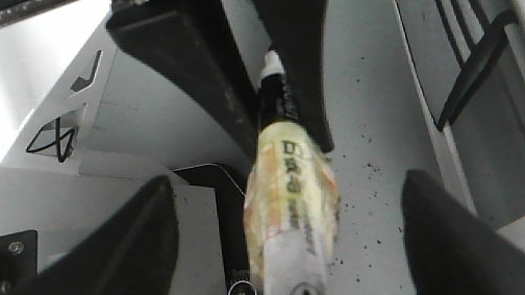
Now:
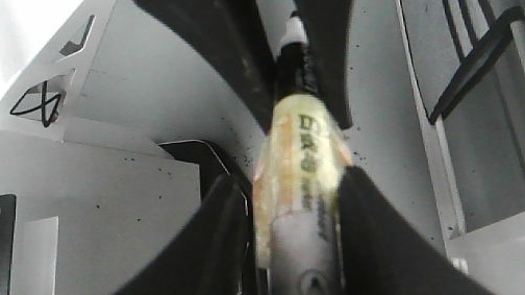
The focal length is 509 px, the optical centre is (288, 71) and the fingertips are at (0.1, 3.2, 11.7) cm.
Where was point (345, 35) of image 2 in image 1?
[319, 65]
